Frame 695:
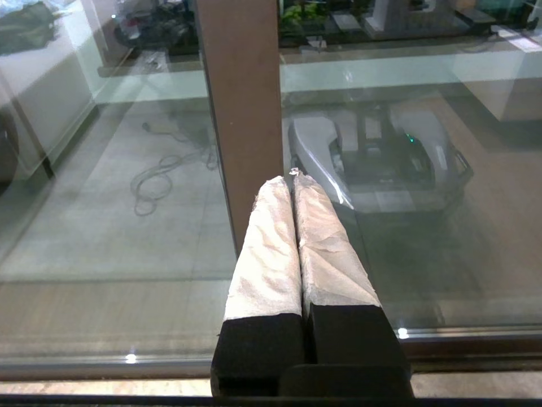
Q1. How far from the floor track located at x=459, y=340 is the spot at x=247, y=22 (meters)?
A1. about 0.929 m

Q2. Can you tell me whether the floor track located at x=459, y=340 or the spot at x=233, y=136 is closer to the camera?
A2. the spot at x=233, y=136

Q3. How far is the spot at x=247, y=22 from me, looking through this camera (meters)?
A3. about 0.333 m

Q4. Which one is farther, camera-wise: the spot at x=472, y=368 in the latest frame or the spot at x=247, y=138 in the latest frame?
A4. the spot at x=472, y=368 in the latest frame

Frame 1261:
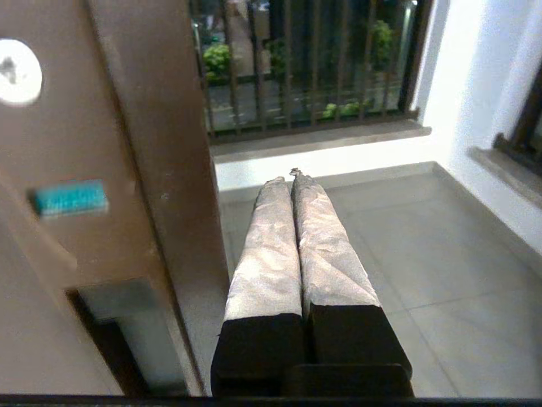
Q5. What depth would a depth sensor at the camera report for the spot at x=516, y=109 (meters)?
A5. about 1.702 m

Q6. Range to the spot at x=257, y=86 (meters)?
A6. about 1.886 m

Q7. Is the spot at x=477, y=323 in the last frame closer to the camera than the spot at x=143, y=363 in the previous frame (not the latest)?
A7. nope

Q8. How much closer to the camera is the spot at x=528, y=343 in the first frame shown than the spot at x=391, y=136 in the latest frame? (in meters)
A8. 1.073 m

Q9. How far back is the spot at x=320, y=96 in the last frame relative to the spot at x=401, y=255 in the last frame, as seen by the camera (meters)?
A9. about 0.429 m

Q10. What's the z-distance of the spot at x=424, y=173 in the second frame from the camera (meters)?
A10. about 1.989 m

